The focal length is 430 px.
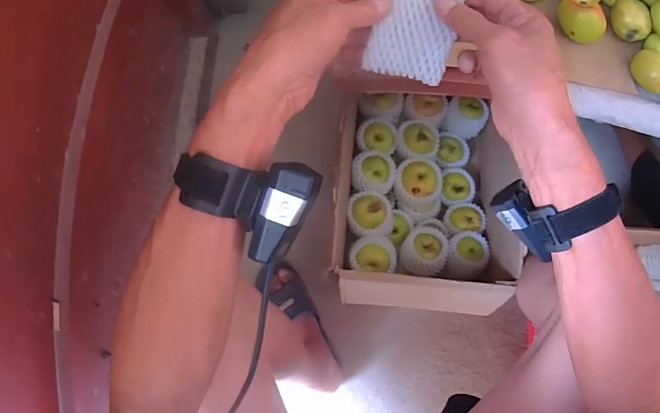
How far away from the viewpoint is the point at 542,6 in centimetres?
46.7

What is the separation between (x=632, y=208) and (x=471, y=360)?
1.585 ft

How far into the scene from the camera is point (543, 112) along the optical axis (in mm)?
250

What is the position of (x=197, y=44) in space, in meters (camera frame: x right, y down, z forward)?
(-0.298, -0.371, 0.888)

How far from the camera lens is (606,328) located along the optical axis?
250 millimetres

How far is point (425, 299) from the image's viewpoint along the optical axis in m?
0.582

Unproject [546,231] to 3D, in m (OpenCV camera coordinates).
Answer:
(0.152, 0.013, 0.277)

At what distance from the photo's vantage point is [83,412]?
396 mm

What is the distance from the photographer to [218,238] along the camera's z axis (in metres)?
0.286

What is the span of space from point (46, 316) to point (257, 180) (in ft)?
1.089

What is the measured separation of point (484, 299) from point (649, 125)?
13.15 inches

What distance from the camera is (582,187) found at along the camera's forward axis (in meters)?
0.251

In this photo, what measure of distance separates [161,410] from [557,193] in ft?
1.049

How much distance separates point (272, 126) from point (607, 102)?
394mm

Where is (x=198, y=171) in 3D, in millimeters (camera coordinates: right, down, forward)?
(-85, -25, 272)

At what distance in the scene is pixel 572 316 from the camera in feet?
0.905

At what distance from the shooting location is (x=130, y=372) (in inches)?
10.43

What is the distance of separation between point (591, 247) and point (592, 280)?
24 millimetres
